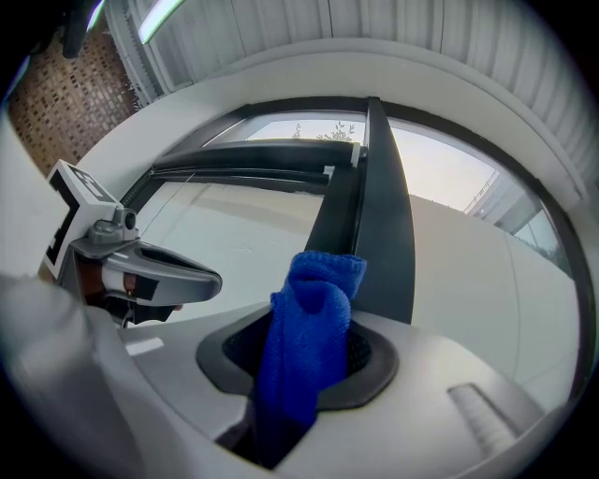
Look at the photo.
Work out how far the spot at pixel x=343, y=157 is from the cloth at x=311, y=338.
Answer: Approximately 23.6 centimetres
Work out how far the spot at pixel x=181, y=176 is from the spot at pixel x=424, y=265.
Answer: Approximately 65.4 centimetres
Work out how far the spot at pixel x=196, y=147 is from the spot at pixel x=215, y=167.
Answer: Approximately 65.9 centimetres
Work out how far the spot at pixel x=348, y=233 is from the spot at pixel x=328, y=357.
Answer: Approximately 11.3 centimetres
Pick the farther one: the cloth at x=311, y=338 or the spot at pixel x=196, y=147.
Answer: The spot at pixel x=196, y=147
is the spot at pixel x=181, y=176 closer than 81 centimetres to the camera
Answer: Yes
